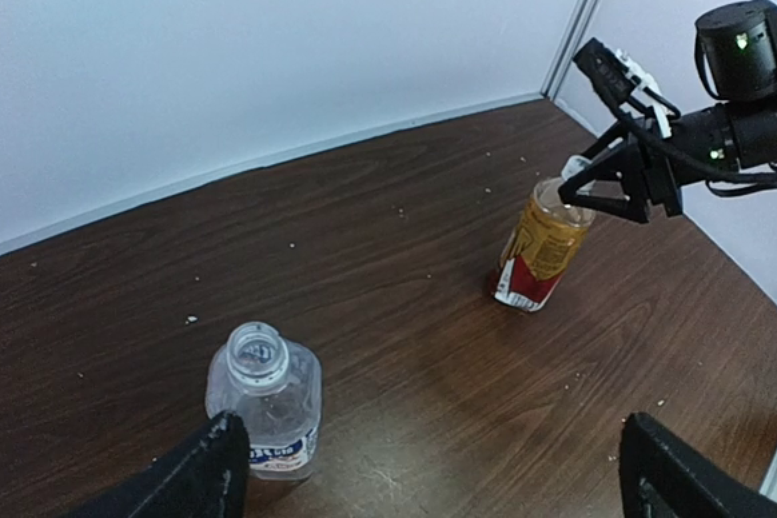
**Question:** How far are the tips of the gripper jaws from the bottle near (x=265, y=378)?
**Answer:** The bottle near (x=265, y=378) is 134 mm away.

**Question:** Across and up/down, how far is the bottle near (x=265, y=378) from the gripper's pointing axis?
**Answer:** Go 81 mm left and 68 mm down.

